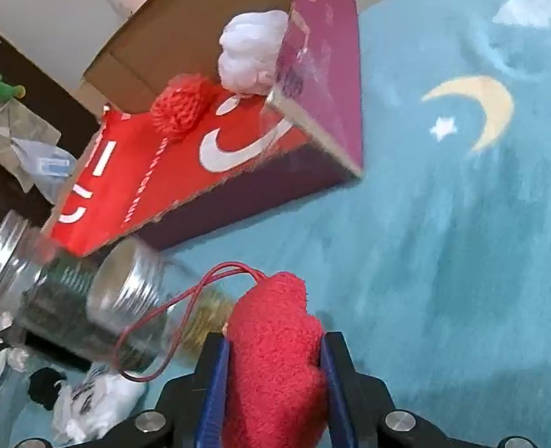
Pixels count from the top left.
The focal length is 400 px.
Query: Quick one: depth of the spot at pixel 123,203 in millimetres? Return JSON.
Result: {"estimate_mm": 444}
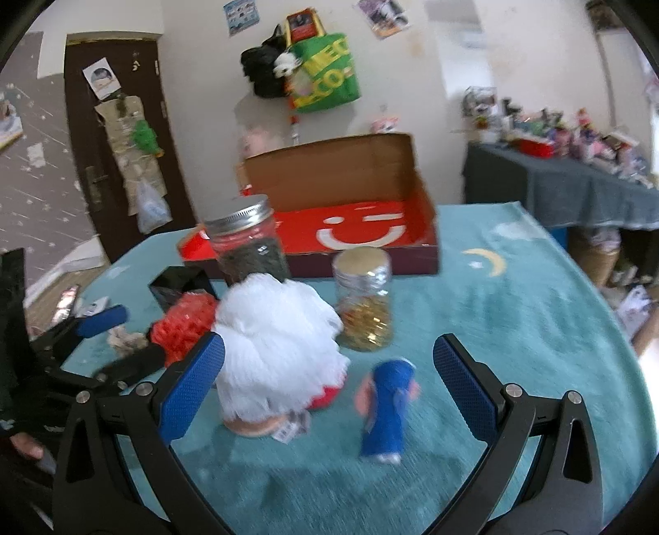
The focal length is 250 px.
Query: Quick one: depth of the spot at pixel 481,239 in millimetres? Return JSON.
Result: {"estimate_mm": 324}
